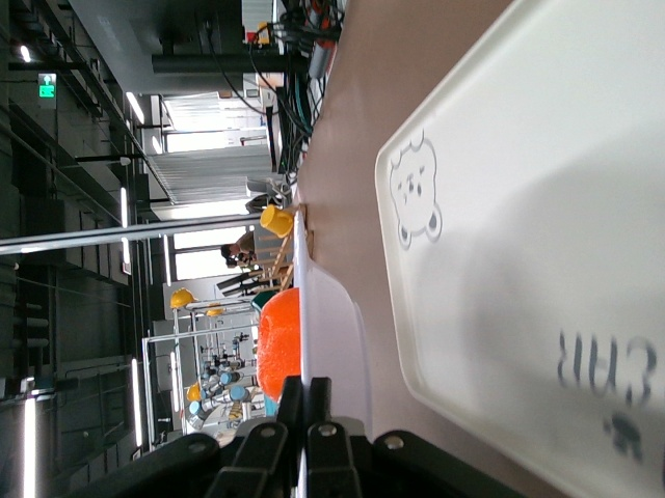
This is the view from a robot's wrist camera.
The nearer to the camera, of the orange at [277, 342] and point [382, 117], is the orange at [277, 342].
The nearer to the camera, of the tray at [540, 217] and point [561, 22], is point [561, 22].
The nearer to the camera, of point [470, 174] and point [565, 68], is point [565, 68].
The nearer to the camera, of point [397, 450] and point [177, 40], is point [397, 450].
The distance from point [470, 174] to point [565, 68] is one hundred two millimetres.
